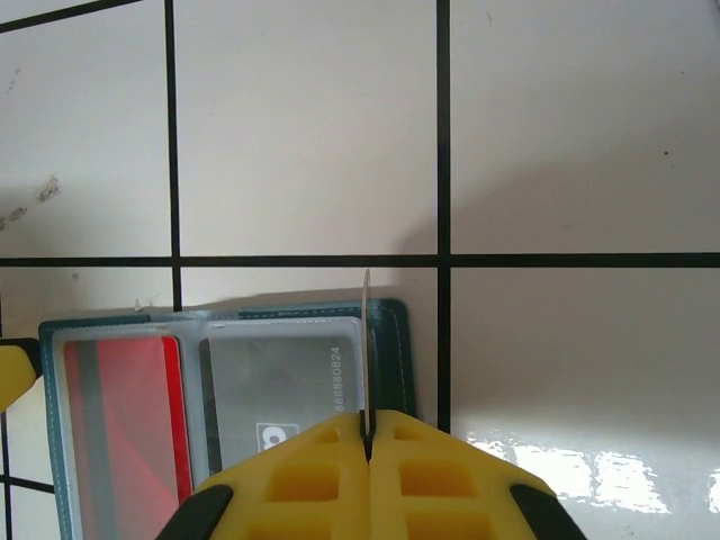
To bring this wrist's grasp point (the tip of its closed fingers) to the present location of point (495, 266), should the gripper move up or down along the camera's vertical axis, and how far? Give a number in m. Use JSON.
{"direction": "up", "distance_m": 0.037}

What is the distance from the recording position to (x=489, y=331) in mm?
132

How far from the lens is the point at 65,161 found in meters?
0.181

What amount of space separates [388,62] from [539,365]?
10.2cm

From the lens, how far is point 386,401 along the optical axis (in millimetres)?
138

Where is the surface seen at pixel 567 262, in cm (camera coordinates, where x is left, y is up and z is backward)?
(-5.8, 0.3, -12.4)

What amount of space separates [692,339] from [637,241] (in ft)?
0.095

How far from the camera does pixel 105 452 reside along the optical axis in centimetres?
17.0

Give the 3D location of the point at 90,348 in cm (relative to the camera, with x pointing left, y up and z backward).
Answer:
(10.3, -2.8, -16.9)

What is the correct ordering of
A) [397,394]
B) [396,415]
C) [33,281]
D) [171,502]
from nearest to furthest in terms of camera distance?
[396,415]
[397,394]
[171,502]
[33,281]

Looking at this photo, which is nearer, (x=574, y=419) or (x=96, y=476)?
(x=574, y=419)

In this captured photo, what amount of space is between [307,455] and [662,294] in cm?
10.2

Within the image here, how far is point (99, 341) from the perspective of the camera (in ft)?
0.548

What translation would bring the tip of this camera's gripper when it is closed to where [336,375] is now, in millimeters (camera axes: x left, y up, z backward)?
(9, 3, -48)

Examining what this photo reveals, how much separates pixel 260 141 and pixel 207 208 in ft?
0.103

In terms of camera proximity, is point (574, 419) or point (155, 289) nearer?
point (574, 419)

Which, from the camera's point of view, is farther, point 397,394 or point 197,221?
point 197,221

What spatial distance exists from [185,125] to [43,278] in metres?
0.095

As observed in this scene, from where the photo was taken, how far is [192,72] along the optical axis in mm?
160

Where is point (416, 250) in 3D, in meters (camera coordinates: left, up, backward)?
(-0.018, 0.008, -0.137)

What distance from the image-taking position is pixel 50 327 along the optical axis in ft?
0.598

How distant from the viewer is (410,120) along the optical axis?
13.6 centimetres

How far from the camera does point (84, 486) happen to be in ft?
0.577

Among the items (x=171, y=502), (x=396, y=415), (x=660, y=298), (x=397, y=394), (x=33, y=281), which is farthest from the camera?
(x=33, y=281)

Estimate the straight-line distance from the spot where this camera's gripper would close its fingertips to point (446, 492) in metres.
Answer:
0.024

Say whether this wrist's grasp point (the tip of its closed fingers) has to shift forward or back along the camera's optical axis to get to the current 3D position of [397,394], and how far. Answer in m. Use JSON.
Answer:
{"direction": "forward", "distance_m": 0.046}

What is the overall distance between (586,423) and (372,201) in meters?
0.090
